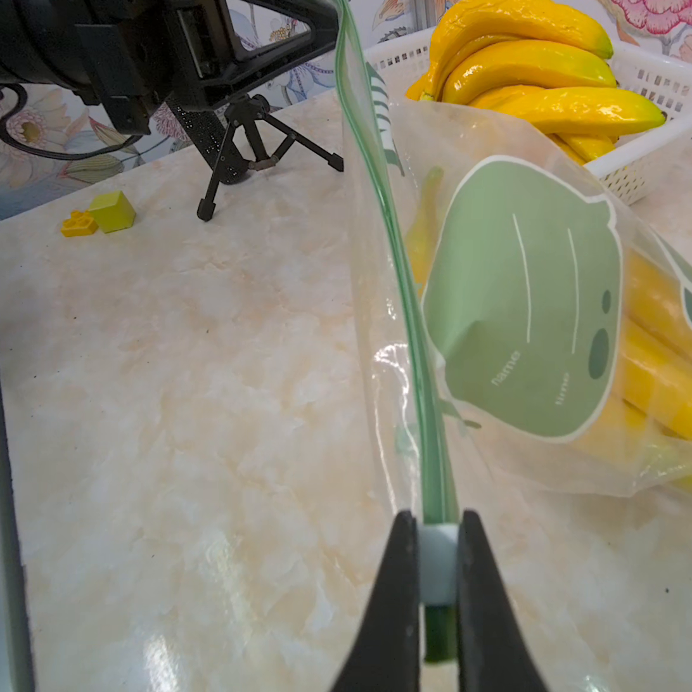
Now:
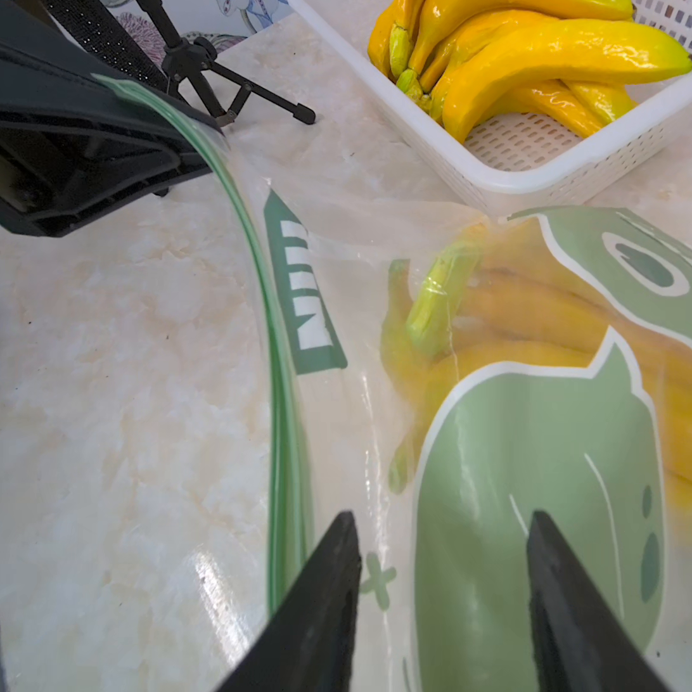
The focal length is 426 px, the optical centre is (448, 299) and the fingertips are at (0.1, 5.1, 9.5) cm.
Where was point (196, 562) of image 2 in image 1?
[230, 518]
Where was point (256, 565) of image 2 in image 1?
[287, 522]
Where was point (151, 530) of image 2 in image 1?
[185, 491]
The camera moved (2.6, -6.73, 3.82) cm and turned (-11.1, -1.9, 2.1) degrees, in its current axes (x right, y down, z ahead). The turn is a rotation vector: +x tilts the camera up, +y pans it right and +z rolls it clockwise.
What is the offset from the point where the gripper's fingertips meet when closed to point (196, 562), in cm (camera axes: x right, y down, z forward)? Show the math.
Match in image 1: (230, 518)
Lens distortion: small
Without the rotation = (230, 518) rotated by (11.1, 1.9, -2.1) degrees = (269, 426)
Shift in y = 426 − 562 = -136 px
Pixels from centre = 426 − 299 = 127 px
Depth = (focal length × move down − pixels from centre × move ahead) ÷ shift = (426 × (-6.73) − 127 × 3.82) ÷ (-136) = (-2866.98 − 485.14) ÷ (-136) = -3352.12 ÷ (-136) = 24.6 cm
Right of the camera ≈ -14.5 cm
Down from the camera ≈ 14.2 cm
Offset = (right, down, depth) − fingertips = (-14.5, 14.2, 24.6) − (0.1, 5.1, 9.5) = (-14.6, 9.1, 15.1) cm
Between the fingers? no
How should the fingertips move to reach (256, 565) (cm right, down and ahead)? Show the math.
Match in image 1: (287, 522)
Lens distortion: small
Without the rotation = (287, 522) rotated by (11.1, 1.9, -2.1) degrees = (321, 428)
Shift in y = 428 − 565 = -137 px
Pixels from centre = 428 − 299 = 129 px
Depth = (focal length × move down − pixels from centre × move ahead) ÷ shift = (426 × (-6.73) − 129 × 3.82) ÷ (-137) = (-2866.98 − 492.78) ÷ (-137) = -3359.76 ÷ (-137) = 24.5 cm
Right of the camera ≈ -11.0 cm
Down from the camera ≈ 14.3 cm
Offset = (right, down, depth) − fingertips = (-11.0, 14.3, 24.5) − (0.1, 5.1, 9.5) = (-11.1, 9.2, 15.0) cm
Between the fingers? no
